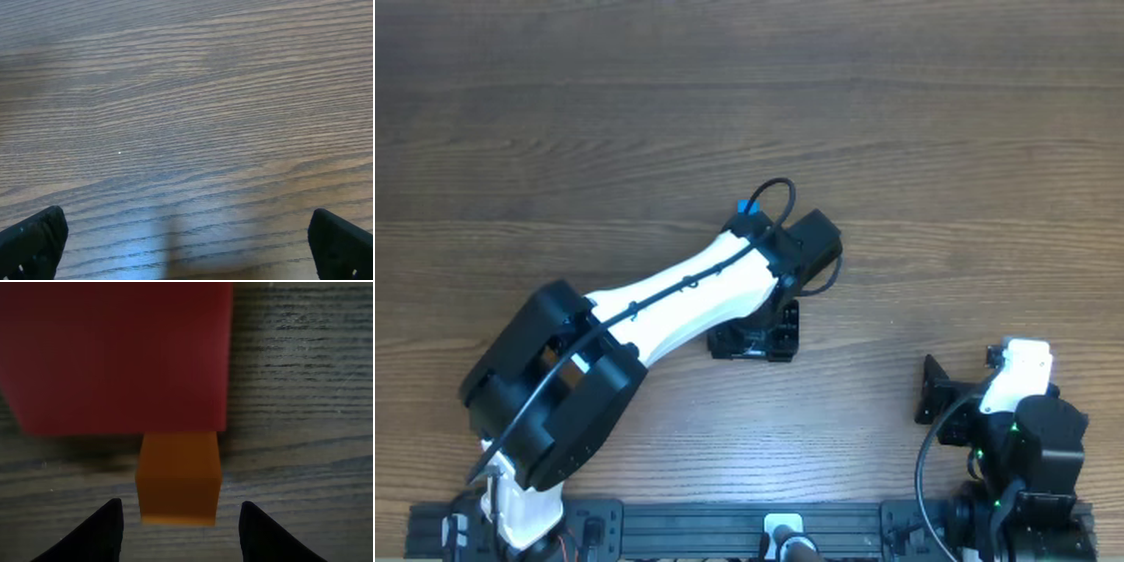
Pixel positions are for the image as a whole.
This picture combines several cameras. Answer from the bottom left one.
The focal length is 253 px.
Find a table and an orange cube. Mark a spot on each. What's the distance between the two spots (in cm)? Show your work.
Table: at (323, 399), depth ≈ 8.6 cm
Orange cube: at (177, 476), depth ≈ 7.2 cm
Offset in the image plane ≈ 5.6 cm
Depth offset = 8.6 − 7.2 = 1.4 cm
Total distance = √(offset in the image plane² + depth offset²) = √(5.6² + 1.4²) = 5.8 cm
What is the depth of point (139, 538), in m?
0.14
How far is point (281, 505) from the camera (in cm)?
12.1
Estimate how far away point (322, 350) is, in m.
0.08
